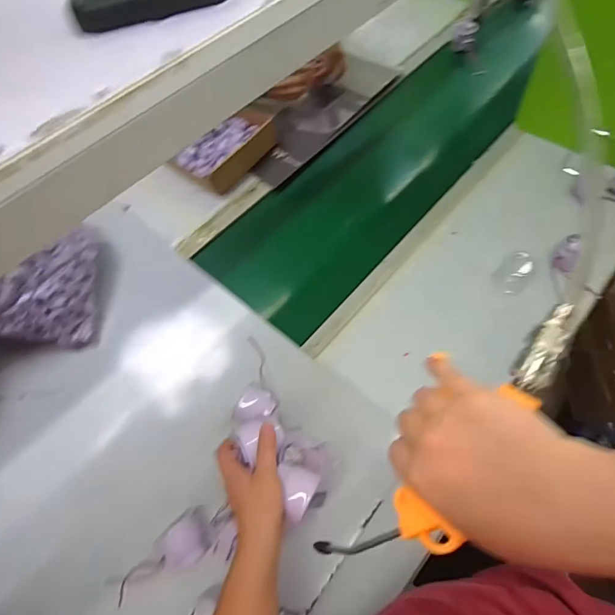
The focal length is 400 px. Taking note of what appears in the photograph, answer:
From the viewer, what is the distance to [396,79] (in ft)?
3.15

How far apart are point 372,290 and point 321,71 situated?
550 millimetres

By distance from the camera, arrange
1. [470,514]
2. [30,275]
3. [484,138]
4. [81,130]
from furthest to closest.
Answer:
[484,138] > [30,275] > [81,130] > [470,514]

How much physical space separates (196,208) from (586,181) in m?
0.85

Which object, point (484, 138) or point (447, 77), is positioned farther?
point (447, 77)

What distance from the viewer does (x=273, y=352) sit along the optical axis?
2.230 ft

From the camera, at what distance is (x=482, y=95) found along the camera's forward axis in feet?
2.93

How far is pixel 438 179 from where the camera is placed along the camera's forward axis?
0.87m

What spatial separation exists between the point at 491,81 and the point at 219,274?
77.6 cm

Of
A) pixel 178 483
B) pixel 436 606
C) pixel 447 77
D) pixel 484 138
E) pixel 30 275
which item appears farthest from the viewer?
pixel 447 77

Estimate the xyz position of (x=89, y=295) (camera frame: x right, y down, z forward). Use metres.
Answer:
(-0.385, -0.025, 0.741)

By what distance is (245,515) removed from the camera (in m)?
0.43

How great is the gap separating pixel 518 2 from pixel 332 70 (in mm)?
696

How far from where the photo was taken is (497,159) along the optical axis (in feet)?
2.66

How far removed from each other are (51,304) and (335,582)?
0.60 metres

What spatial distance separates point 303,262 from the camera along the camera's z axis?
2.703 ft

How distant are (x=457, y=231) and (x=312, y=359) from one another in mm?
380

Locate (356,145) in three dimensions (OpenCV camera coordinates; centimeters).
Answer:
(11.8, -38.4, 91.8)

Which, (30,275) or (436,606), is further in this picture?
(30,275)

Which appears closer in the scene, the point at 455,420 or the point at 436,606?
the point at 455,420

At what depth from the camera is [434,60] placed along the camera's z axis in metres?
0.98

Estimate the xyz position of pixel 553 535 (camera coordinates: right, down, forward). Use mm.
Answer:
(120, 110, 195)

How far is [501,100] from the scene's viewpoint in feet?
2.84
